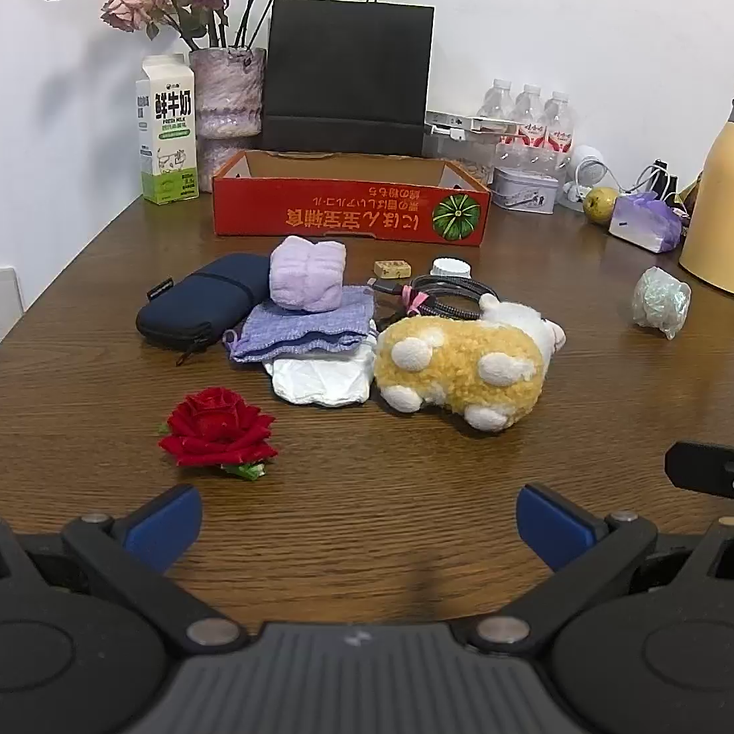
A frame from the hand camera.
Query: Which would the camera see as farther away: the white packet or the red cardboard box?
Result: The red cardboard box.
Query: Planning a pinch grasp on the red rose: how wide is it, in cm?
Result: 5.2cm.
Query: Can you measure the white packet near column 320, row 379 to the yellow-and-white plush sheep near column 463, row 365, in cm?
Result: 8.9cm.
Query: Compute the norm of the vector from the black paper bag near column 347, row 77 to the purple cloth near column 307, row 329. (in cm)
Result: 54.3cm.
